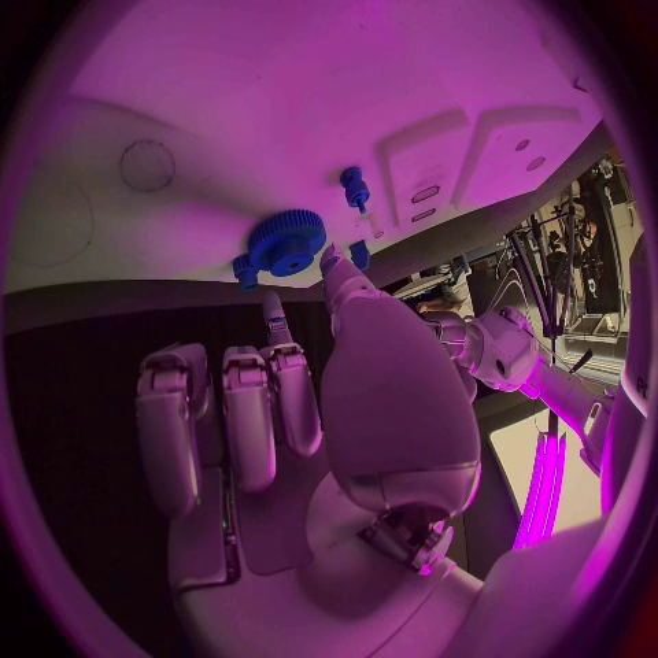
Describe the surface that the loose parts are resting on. They are on a smooth, pale surface that looks pink-purple under the coloured light.
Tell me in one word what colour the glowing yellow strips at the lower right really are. Purple
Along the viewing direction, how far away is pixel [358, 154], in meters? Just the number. 0.081
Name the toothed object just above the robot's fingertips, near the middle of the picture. It is a large gear with teeth around its rim.
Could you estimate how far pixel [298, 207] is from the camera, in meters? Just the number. 0.112
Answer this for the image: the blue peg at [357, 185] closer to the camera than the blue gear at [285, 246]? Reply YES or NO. YES
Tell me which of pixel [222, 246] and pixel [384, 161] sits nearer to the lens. pixel [384, 161]
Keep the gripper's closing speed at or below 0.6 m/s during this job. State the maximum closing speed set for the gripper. The gripper's closing speed must not exceed 0.6 m/s.
